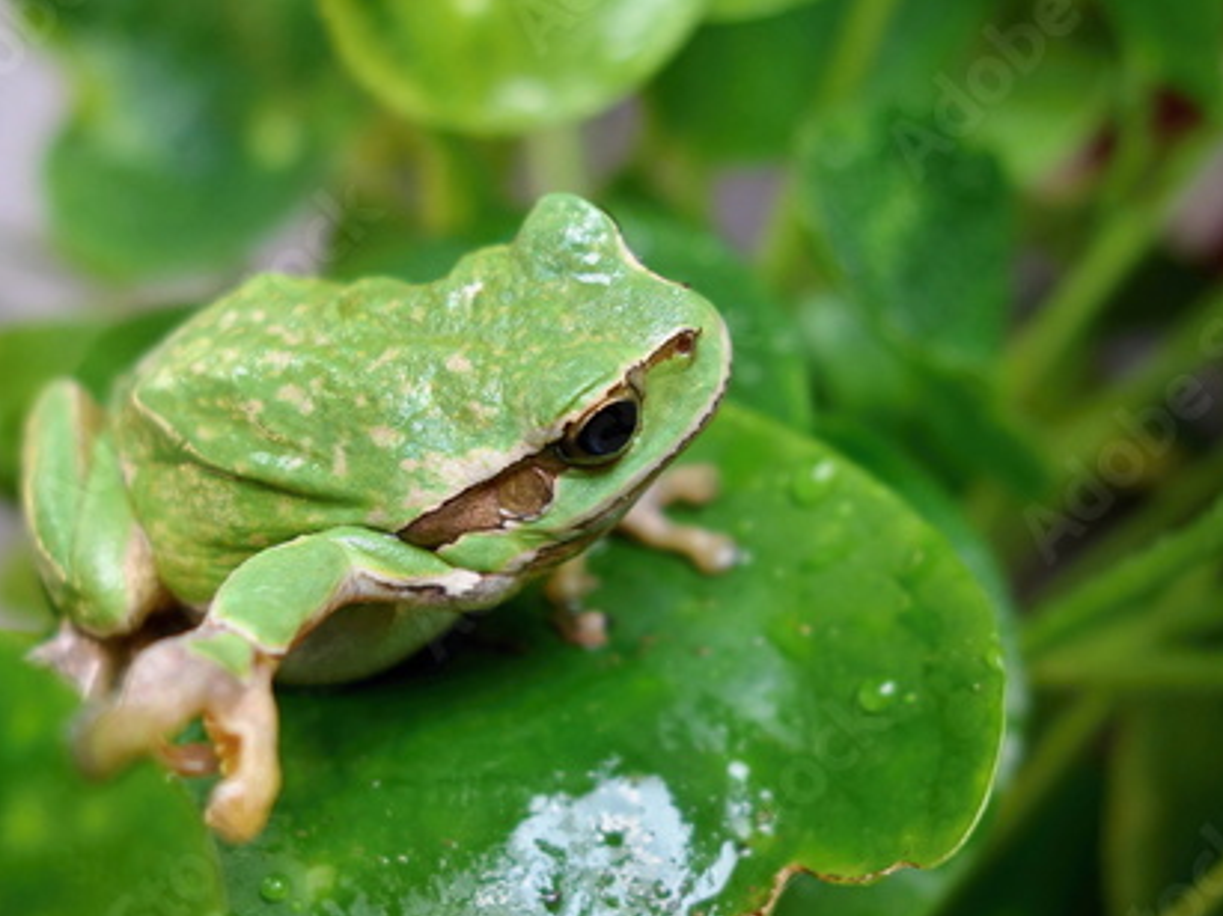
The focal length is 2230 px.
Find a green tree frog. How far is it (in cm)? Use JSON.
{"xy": [358, 480], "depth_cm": 11.1}
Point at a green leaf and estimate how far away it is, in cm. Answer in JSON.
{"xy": [641, 753], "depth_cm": 10.8}
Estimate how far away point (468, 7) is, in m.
0.131
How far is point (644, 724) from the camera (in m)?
0.110
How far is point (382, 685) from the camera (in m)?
0.115
